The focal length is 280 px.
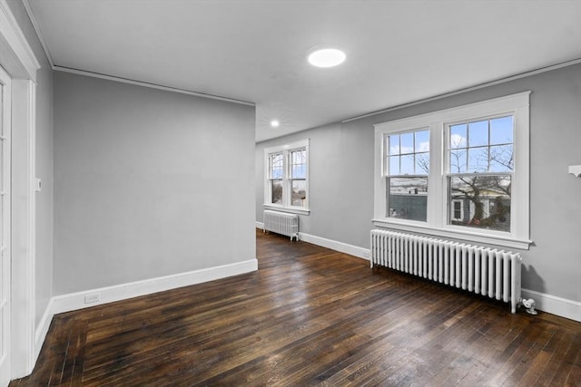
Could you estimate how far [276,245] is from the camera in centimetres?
600

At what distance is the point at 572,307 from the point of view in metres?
2.78

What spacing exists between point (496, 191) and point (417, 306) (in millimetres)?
1747

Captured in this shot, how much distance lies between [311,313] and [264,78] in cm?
265

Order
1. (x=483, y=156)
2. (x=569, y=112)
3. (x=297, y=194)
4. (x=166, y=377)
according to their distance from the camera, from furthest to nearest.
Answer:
(x=297, y=194)
(x=483, y=156)
(x=569, y=112)
(x=166, y=377)

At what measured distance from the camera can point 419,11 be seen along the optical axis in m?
1.96

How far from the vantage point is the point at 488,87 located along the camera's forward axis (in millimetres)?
3342

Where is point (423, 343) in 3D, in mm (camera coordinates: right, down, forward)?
(1136, 1279, 2369)

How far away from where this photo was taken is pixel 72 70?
2924mm

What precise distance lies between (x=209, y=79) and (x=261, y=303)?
2654 mm

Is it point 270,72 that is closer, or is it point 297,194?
point 270,72

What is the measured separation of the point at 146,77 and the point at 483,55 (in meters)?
3.51

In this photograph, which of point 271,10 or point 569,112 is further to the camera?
point 569,112

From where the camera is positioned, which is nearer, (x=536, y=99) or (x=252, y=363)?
(x=252, y=363)

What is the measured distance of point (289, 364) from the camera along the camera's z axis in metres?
2.08

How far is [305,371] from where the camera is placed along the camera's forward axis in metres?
2.01

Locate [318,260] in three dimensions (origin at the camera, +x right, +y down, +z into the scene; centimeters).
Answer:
(48, 118, 486)

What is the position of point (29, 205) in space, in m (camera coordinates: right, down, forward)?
(-1.87, 0.08, 1.99)

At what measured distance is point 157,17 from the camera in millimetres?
2055

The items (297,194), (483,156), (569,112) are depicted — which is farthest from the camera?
(297,194)

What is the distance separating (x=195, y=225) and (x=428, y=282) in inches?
129

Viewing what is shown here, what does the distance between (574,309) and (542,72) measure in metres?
2.45

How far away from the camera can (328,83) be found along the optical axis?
11.1 feet
